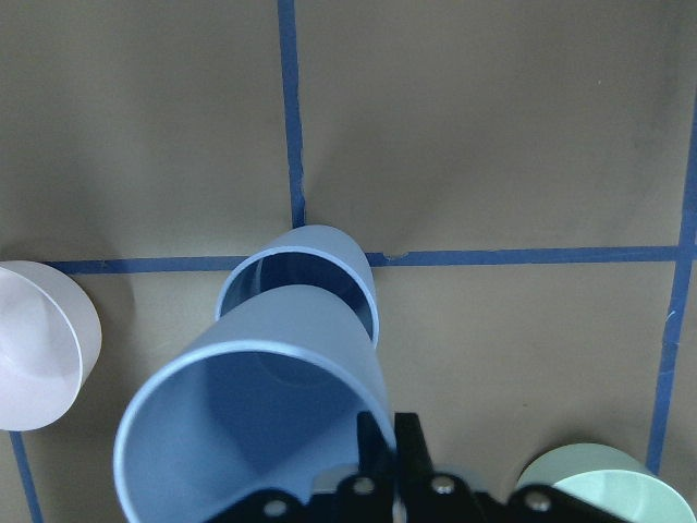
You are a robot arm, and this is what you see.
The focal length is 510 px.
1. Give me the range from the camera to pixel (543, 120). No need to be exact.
303 millimetres
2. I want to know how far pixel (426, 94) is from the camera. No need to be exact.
304 millimetres
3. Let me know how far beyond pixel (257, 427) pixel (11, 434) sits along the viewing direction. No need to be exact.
192 millimetres
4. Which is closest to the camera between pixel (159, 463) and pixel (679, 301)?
pixel (159, 463)
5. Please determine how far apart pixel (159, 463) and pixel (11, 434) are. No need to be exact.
329 millimetres
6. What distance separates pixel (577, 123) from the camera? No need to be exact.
302 millimetres
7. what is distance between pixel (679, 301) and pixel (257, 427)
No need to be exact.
281 millimetres
